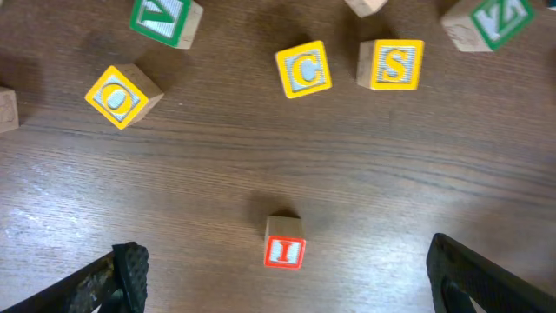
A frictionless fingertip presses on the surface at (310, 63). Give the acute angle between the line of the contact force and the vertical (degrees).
4
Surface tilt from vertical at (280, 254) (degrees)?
89
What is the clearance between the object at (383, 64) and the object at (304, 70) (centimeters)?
2.4
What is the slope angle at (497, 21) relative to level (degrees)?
6
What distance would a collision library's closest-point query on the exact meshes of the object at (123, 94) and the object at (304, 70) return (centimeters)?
8.4
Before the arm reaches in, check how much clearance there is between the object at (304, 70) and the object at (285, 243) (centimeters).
10.4
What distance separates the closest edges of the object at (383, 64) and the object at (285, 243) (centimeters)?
11.9
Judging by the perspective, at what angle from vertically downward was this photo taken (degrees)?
19
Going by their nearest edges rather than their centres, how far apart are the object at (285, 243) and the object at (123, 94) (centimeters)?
12.3
